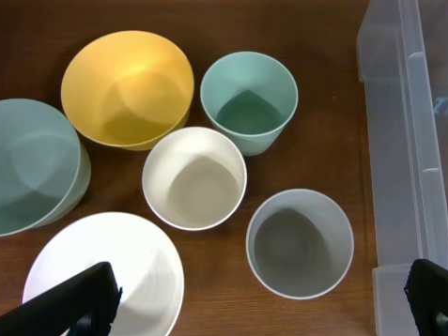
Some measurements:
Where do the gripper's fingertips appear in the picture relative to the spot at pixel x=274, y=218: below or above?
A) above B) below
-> B)
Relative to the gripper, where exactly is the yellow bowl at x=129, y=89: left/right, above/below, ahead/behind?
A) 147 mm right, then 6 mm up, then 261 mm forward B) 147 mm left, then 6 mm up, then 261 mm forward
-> B)
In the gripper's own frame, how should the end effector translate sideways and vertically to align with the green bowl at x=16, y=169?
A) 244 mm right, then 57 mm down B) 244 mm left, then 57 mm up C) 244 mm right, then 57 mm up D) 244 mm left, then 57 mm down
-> D)
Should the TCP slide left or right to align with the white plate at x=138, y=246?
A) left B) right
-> A)
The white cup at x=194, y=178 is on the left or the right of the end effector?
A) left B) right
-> A)
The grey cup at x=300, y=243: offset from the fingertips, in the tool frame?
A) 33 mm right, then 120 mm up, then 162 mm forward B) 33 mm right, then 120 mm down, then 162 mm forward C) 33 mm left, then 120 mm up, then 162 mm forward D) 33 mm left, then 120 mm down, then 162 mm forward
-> B)
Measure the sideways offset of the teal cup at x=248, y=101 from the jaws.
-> 18 mm left
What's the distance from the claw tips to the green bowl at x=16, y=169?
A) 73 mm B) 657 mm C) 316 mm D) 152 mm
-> C)
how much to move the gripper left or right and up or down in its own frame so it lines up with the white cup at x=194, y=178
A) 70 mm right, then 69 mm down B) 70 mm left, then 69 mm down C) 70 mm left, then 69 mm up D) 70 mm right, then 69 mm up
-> B)
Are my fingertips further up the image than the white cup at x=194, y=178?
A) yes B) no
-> B)
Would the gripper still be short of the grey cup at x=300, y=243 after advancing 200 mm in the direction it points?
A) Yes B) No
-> B)
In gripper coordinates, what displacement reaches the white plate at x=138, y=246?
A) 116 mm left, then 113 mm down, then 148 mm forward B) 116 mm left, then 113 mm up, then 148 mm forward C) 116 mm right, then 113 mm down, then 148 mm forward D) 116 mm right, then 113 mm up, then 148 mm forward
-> A)
